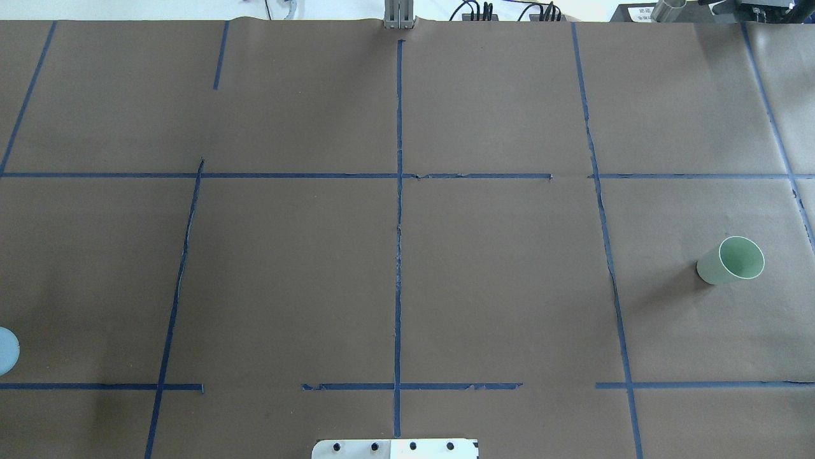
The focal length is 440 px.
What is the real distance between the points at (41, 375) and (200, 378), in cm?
27.1
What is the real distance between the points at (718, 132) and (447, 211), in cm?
60.8
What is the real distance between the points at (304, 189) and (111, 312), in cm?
40.8
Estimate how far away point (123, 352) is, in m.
0.765
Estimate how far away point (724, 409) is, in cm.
74.7
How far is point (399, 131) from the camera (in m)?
0.932
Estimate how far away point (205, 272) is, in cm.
82.5
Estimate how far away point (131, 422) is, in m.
0.732
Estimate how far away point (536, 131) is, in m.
0.935
